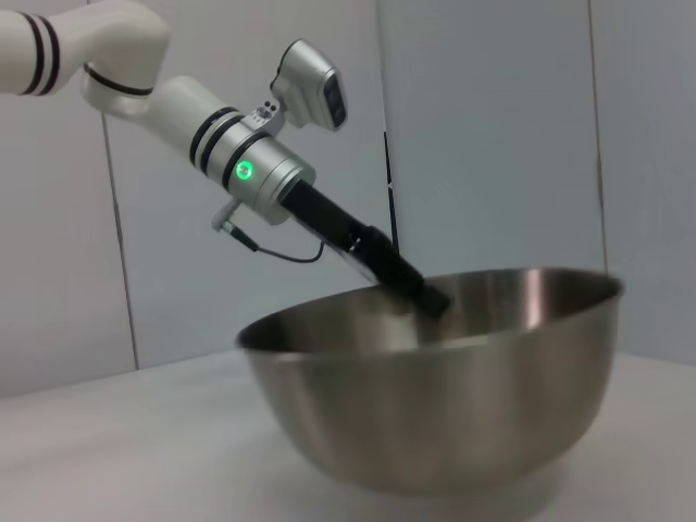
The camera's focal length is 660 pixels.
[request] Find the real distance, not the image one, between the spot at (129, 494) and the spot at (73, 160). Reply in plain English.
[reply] It's about 46.3 centimetres.
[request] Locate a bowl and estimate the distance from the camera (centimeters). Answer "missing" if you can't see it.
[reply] (435, 380), 29.5 centimetres
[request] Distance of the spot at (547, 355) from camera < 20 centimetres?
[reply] no
